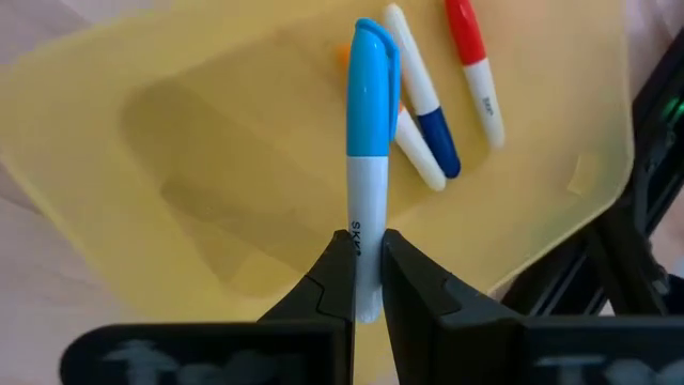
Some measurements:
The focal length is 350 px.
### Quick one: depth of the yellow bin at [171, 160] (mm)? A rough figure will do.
144 millimetres

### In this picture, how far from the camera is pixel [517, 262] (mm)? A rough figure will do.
148 millimetres

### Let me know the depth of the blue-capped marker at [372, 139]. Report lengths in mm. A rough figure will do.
100 millimetres

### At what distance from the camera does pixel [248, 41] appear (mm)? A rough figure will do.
143 millimetres

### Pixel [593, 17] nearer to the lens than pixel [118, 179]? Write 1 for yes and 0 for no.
0

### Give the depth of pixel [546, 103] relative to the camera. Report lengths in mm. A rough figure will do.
213 millimetres

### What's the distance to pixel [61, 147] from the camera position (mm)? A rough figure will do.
129 millimetres

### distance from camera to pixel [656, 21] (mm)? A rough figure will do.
230 millimetres

